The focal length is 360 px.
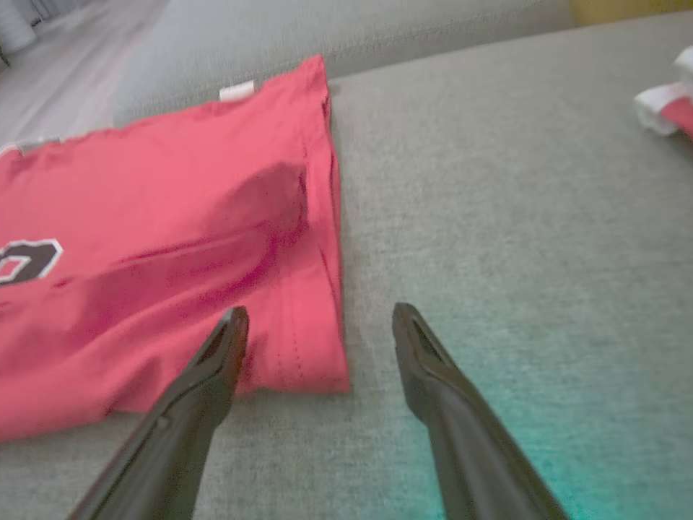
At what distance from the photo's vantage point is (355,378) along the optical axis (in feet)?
0.340

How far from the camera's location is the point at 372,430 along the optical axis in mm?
94

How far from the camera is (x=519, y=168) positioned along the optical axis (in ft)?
0.495

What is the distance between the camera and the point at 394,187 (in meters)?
0.155

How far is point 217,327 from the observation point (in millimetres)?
94

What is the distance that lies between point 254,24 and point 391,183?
0.370 meters

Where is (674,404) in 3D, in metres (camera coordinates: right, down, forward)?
(0.082, 0.036, 0.090)

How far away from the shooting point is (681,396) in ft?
0.297

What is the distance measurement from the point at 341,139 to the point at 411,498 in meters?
0.161

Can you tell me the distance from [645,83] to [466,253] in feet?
0.463

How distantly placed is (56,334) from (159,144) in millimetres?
158

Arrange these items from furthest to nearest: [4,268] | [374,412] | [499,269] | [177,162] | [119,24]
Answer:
[119,24]
[177,162]
[4,268]
[499,269]
[374,412]

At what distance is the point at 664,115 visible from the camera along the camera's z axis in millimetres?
144

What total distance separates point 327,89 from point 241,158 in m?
0.076

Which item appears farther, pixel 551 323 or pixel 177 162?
pixel 177 162

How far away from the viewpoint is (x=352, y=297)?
12.2cm

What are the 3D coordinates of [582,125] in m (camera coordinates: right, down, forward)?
(0.101, -0.058, 0.164)

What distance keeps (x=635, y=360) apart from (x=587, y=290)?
23mm

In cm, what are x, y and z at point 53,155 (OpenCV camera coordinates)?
(-22.1, -8.0, 25.3)

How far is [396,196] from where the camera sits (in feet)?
0.496

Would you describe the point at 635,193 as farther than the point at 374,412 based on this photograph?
Yes

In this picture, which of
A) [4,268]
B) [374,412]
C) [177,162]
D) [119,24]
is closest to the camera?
[374,412]

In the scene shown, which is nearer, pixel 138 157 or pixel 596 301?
pixel 596 301
